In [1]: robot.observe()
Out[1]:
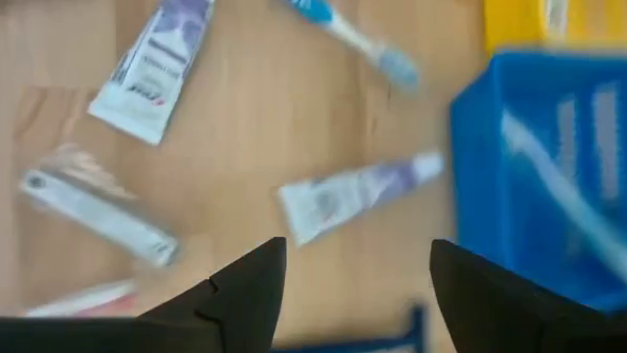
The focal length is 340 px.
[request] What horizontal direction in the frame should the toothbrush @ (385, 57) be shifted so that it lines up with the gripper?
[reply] left
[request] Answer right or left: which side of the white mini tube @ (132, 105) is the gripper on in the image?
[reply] right
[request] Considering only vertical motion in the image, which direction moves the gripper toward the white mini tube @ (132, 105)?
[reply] up
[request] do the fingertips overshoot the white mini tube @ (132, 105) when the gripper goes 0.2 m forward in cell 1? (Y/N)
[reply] Y.
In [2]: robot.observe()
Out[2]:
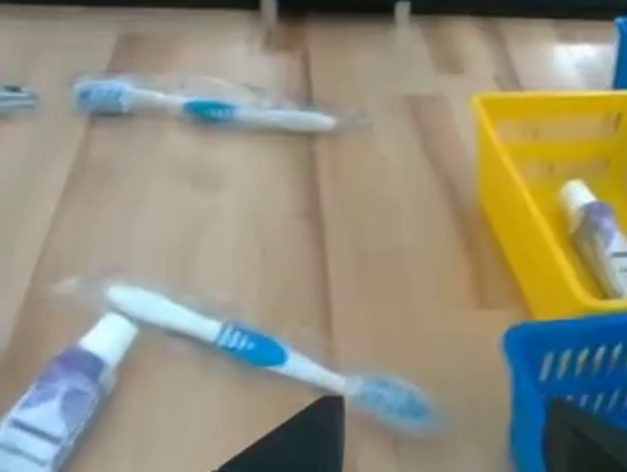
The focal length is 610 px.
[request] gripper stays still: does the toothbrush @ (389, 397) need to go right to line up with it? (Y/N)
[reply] Y.
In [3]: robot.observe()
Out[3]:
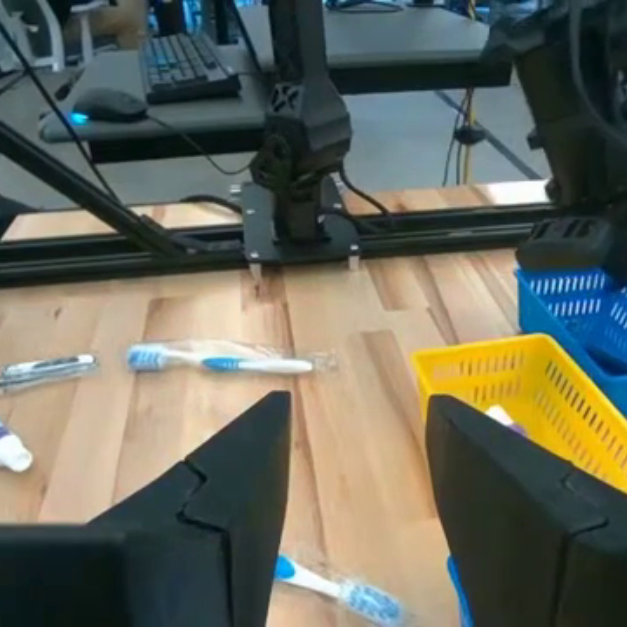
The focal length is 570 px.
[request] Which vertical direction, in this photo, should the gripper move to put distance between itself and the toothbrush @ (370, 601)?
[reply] up
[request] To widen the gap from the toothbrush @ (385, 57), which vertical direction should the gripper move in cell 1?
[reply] down
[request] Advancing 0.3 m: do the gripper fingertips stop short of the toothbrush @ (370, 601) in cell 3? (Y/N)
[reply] N.
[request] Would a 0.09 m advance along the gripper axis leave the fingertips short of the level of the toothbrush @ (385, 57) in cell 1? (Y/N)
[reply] Y.
